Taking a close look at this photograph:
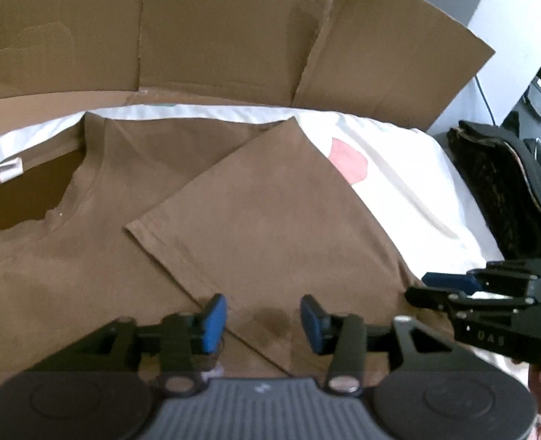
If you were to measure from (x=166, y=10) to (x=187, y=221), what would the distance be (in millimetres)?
245

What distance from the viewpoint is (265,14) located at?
0.25 m

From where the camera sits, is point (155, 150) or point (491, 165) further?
point (491, 165)

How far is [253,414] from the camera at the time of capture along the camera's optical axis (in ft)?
0.15

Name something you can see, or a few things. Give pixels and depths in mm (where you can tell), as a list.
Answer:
- black bag (507, 192)
- cardboard wall (208, 33): 262 mm

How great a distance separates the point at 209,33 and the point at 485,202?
408 mm

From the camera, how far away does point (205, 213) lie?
0.20m

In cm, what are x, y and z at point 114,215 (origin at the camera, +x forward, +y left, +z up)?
(17.5, 11.0, 0.3)

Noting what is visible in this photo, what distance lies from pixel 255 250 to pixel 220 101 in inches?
8.65

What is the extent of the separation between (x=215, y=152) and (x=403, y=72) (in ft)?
0.85

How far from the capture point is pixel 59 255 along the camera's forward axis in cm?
14.9

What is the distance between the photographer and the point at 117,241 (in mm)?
167

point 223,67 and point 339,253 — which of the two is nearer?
point 339,253

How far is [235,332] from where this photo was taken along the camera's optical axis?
157 millimetres

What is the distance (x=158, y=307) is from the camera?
15.3 cm

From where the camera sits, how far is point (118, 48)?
0.834 feet

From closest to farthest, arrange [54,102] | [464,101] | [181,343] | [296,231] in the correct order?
1. [181,343]
2. [296,231]
3. [54,102]
4. [464,101]

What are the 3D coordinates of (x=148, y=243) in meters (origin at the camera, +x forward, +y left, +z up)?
(0.171, 0.080, -0.015)
